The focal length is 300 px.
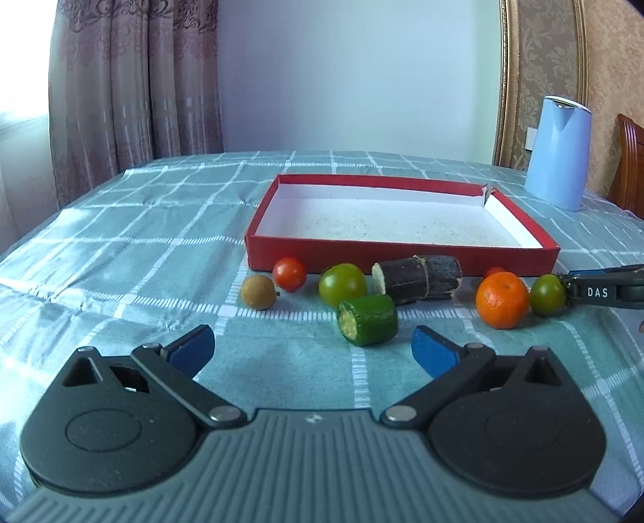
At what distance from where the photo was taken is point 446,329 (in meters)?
0.198

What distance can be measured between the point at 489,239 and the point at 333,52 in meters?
1.103

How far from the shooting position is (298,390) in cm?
15.1

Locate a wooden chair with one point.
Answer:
(629, 165)

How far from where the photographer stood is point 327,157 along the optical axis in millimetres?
657

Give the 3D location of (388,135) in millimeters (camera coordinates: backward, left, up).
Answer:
(-1161, -308, 504)

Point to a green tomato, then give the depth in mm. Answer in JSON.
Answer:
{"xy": [342, 284], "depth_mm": 208}

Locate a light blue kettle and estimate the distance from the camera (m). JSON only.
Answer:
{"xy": [560, 153], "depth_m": 0.437}

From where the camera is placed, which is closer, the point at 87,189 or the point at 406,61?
the point at 87,189

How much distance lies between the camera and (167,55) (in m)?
0.828

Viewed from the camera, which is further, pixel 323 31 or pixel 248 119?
pixel 248 119

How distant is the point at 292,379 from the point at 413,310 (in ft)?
0.358

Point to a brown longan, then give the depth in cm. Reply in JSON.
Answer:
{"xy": [259, 292], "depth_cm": 21.0}

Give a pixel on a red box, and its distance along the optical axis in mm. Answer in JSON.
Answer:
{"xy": [401, 252], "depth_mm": 239}

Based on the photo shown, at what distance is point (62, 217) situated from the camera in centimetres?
38.0

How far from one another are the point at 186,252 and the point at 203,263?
3.5 centimetres

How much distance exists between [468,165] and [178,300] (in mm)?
746

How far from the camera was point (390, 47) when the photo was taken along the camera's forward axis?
0.972m

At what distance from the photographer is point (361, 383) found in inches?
6.08

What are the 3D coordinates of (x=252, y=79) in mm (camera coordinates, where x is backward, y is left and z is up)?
(-1175, 282, 801)

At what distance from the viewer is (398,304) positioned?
0.719 ft

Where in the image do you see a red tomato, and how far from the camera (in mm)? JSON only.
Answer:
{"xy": [289, 273], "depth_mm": 231}
